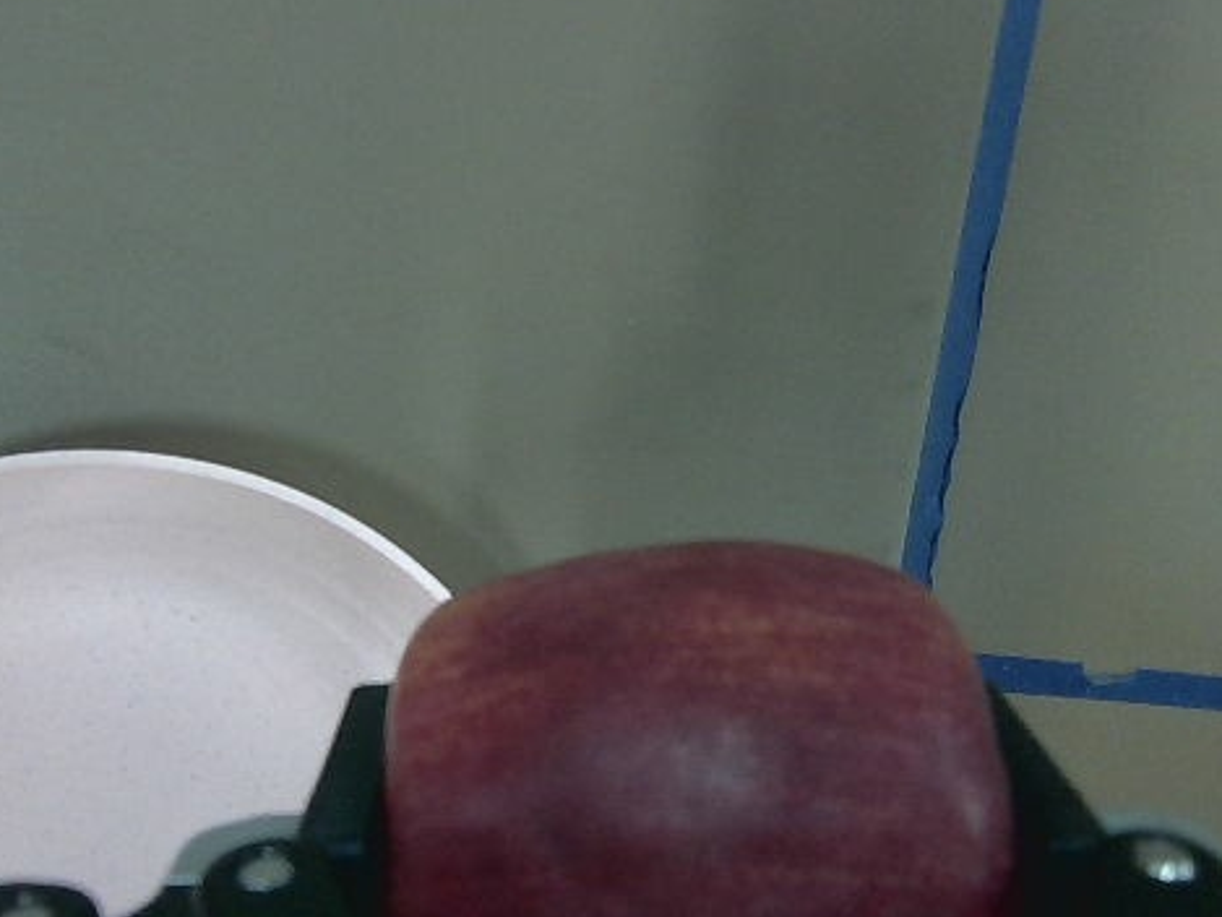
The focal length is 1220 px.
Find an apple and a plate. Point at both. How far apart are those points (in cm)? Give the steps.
Apple: at (702, 803), depth ~ 11.6 cm
Plate: at (29, 665), depth ~ 26.5 cm
Difference in the image plane ~ 13.3 cm
Depth difference = 26.5 - 11.6 = 14.9 cm
Straight-line distance = sqrt(difference in the image plane**2 + depth difference**2) = sqrt(13.3**2 + 14.9**2) = 20.0 cm
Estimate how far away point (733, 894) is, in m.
0.114
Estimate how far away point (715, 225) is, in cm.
29.1
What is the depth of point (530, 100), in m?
0.278
